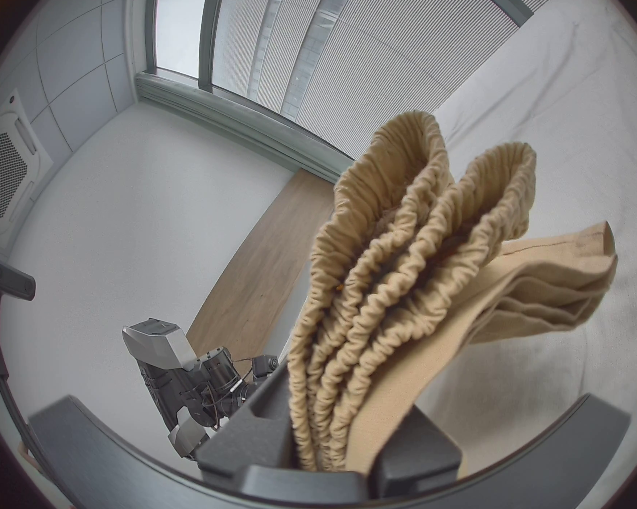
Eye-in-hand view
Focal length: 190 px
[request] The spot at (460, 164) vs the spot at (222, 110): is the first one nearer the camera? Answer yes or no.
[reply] Yes.
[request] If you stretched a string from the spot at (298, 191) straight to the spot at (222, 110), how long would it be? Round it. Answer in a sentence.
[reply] The real-world distance between the spot at (298, 191) and the spot at (222, 110) is approximately 87 cm.
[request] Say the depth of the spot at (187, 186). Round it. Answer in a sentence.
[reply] Measured from the camera, the spot at (187, 186) is 110 cm away.
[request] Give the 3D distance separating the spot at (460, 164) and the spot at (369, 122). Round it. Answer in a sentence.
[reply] The distance of the spot at (460, 164) from the spot at (369, 122) is about 91 cm.
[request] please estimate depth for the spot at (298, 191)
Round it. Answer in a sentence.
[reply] The distance between the lens and the spot at (298, 191) is 132 cm.
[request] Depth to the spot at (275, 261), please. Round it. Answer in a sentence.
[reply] The camera sees the spot at (275, 261) at a depth of 109 cm.
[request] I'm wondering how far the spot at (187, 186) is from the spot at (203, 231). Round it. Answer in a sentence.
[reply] In the real scene, the spot at (203, 231) and the spot at (187, 186) are separated by 38 cm, point to point.
